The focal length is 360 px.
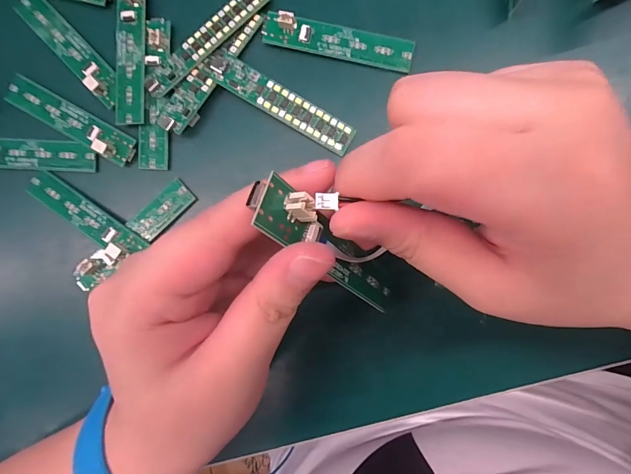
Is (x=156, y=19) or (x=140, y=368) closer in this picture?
(x=140, y=368)

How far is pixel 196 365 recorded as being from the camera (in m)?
0.113

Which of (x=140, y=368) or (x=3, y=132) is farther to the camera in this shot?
(x=3, y=132)

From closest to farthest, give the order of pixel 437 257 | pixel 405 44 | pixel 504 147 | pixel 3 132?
pixel 504 147
pixel 437 257
pixel 405 44
pixel 3 132

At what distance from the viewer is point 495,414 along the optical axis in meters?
0.252

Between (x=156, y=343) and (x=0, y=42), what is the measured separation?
22.4 cm

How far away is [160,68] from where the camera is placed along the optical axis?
0.209 m

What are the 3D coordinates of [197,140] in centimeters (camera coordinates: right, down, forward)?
(-6.8, -5.6, 21.7)

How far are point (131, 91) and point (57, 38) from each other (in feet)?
0.178

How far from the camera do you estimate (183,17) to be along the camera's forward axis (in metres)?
0.212

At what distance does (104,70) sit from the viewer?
0.217 metres

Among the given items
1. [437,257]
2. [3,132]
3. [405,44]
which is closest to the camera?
[437,257]

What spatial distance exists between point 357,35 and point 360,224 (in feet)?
0.477

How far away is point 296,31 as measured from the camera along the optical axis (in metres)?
0.202

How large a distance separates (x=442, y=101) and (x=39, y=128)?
23.3cm

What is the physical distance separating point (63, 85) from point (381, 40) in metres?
0.183

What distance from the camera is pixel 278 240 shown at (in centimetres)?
10.4

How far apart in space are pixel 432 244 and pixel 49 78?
239mm

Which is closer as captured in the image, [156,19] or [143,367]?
[143,367]

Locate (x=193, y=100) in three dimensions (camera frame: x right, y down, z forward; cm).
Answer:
(-6.6, -7.5, 20.6)

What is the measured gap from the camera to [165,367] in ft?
0.369

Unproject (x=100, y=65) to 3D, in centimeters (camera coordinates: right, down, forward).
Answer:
(-12.0, -9.7, 21.7)

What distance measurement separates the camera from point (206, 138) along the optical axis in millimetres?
216
